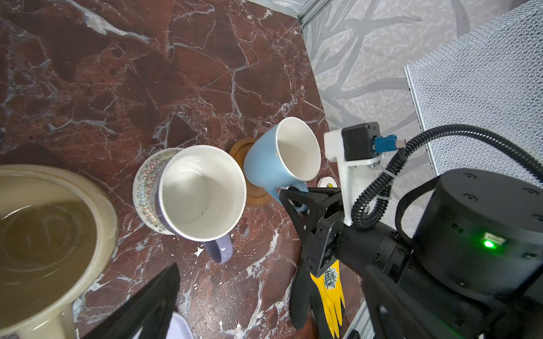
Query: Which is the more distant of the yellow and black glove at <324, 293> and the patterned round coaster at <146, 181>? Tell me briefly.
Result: The yellow and black glove lies farther out.
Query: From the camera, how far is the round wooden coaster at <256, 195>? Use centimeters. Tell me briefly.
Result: Close to 32.1 cm.
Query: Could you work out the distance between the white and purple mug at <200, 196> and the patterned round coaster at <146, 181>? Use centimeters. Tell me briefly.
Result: Close to 6.8 cm.
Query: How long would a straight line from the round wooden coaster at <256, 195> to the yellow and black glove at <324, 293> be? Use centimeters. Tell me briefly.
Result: Roughly 21.9 cm in a straight line.
